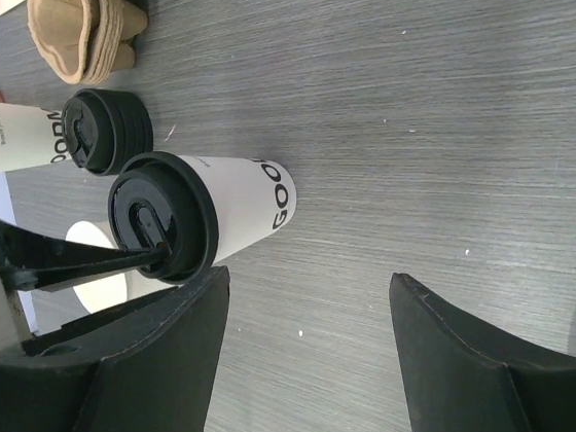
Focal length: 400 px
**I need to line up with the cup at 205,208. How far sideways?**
Left: 6.4 cm.

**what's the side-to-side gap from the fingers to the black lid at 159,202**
Left: 9.0 cm.

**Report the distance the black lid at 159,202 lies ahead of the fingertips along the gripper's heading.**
About 8.6 cm.

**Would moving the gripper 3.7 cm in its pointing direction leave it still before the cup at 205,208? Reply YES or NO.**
YES.

